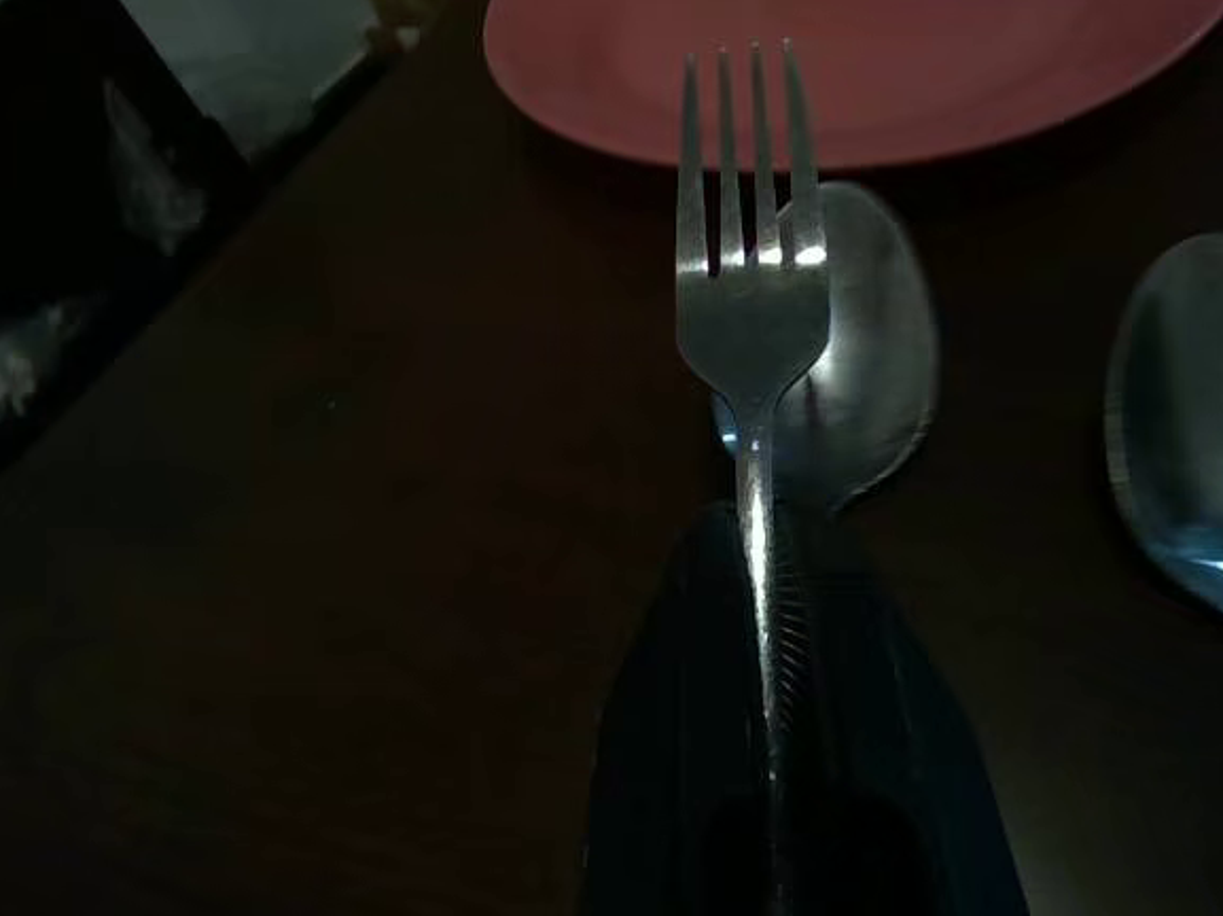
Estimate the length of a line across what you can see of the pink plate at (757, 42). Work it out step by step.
Real size ≈ 17.7 cm
Endpoints: (484, 42), (1194, 42)
Size in the image = 1194 − 484 = 710 px
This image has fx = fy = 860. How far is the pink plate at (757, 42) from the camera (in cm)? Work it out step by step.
Distance from the camera = focal length × real size / size in the image = 860 × 17.7 / 710 = 21.4 cm
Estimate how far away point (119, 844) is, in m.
0.131
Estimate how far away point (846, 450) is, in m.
0.124
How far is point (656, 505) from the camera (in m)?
0.147
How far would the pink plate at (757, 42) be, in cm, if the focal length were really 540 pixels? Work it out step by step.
Distance from the camera = focal length × real size / size in the image = 540 × 17.7 / 710 = 13.5 cm
